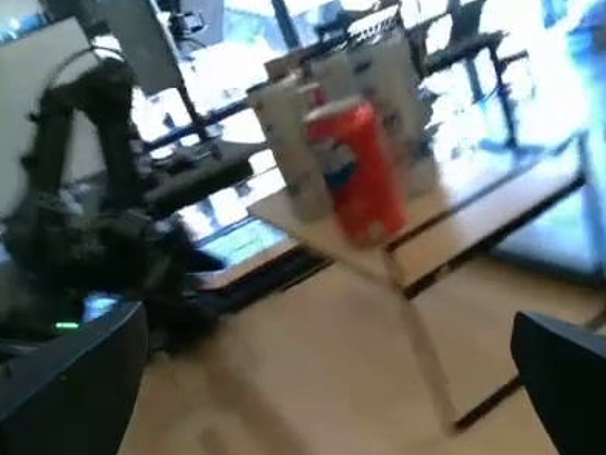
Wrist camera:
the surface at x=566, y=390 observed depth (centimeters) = 9.1
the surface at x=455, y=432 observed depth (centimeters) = 41.1
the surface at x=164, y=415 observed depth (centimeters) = 58.4
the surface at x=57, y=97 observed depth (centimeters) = 63.2
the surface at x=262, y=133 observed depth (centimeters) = 52.6
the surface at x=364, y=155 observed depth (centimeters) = 41.3
